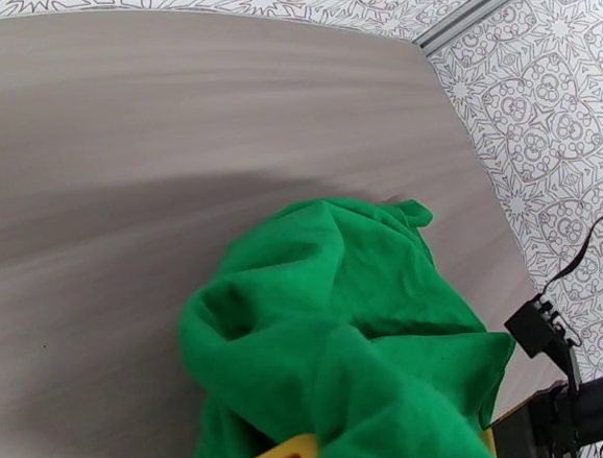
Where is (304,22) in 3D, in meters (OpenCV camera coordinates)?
(0.002, -0.248, 0.485)

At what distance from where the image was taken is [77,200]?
24.3 cm

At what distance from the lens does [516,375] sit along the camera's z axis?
50.6cm

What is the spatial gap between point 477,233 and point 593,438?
0.347 m

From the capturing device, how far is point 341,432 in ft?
0.251

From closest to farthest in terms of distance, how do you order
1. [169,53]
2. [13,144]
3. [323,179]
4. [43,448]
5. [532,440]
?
[43,448]
[13,144]
[532,440]
[169,53]
[323,179]

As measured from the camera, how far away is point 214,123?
336 millimetres

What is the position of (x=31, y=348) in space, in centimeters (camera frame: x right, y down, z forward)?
(-14.5, 6.2, 19.3)

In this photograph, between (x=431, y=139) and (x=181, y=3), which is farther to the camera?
(x=431, y=139)

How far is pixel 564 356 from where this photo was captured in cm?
29.4

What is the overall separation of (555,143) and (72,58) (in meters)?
0.633

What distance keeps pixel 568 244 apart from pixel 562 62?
0.940ft

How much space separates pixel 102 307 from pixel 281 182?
0.182 meters

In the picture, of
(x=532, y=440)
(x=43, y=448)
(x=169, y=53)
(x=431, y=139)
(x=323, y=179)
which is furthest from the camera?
(x=431, y=139)

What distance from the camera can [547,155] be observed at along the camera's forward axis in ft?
1.939

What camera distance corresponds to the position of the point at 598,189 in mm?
548

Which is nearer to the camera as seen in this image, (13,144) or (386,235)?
(13,144)

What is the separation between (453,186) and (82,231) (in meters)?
0.469

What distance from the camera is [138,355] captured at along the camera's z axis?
23.3 centimetres

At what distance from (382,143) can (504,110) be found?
0.911ft

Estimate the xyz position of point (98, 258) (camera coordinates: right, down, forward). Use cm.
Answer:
(-12.0, 1.6, 24.0)

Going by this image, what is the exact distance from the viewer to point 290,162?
1.233 feet
